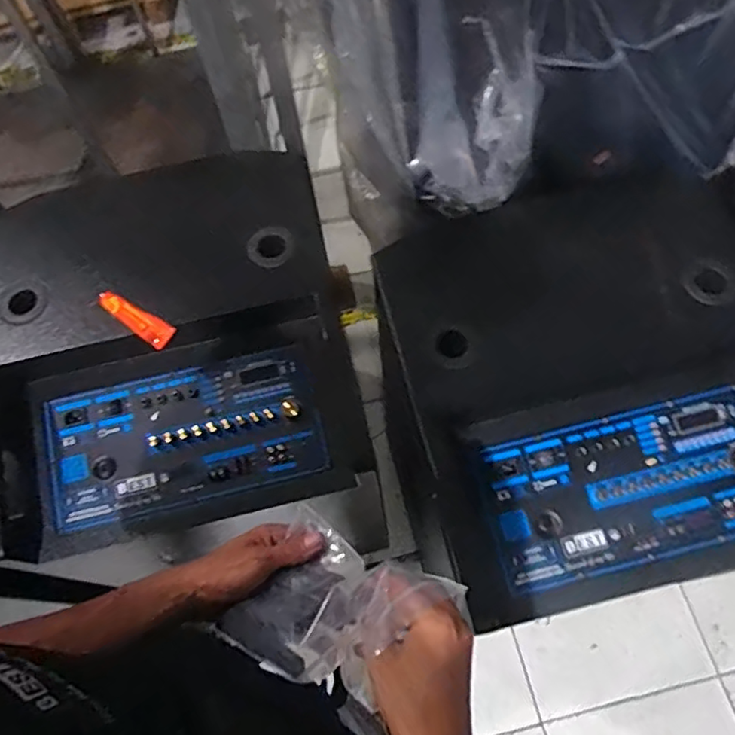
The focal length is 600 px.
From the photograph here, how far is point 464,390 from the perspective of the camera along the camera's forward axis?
0.79 meters

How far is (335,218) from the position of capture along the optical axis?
1701 mm

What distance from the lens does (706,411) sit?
0.78 m

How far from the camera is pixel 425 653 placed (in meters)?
0.40

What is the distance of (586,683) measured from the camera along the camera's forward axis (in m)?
1.26

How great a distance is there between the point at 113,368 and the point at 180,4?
1646 mm

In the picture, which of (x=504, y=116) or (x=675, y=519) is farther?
(x=504, y=116)

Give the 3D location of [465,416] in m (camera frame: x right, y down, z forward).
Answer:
(0.128, 0.064, 0.785)

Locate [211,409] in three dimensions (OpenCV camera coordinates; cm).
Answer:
(-21.3, 5.7, 82.1)

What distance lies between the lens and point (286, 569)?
1.721 feet

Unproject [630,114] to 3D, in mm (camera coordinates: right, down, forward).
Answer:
(354, -341, 808)

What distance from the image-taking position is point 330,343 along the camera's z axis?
826 mm

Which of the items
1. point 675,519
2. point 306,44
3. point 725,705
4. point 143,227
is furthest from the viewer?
point 306,44

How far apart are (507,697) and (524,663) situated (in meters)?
0.08

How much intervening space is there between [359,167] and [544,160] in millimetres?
573

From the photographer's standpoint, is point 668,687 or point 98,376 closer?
point 98,376

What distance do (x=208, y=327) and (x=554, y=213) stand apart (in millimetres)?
525

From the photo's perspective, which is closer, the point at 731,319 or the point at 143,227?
the point at 731,319

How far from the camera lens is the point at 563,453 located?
77.3cm

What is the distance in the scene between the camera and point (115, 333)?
0.79m

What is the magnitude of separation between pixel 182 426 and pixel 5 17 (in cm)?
171.0

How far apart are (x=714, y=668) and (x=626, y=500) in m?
0.79

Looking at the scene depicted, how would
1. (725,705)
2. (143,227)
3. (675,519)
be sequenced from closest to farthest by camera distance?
(675,519)
(143,227)
(725,705)
